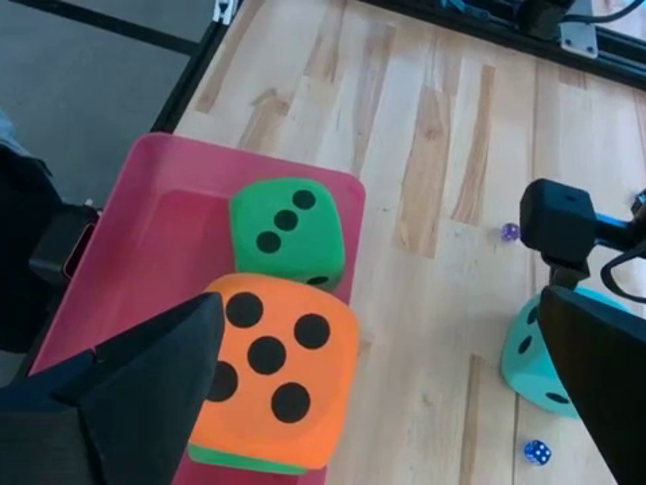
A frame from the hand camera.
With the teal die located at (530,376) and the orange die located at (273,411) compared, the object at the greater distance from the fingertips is the teal die.
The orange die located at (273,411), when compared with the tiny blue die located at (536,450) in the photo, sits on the left.
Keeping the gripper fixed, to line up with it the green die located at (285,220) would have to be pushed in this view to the right.
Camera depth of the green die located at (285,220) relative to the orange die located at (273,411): farther.
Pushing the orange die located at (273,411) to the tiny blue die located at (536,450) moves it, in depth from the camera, farther
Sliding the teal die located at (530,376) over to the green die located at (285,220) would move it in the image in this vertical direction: up.
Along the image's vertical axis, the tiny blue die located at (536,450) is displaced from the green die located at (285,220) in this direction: down.
